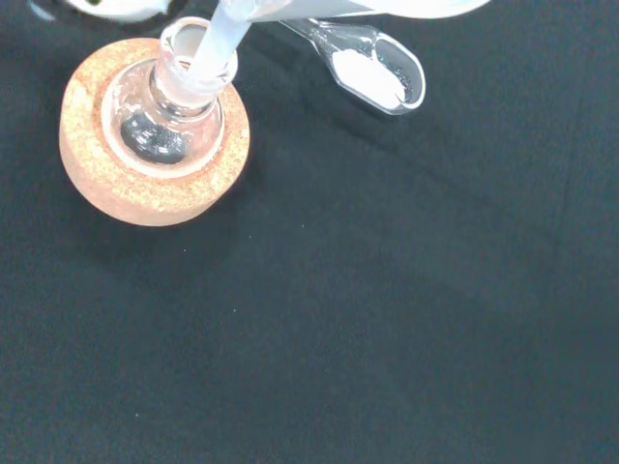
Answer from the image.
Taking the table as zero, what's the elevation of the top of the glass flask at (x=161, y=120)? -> 9.0cm
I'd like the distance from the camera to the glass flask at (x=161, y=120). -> 23.5cm
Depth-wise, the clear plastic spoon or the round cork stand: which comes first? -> The round cork stand
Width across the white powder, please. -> 2.0cm
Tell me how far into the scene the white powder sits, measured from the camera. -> 33.5cm
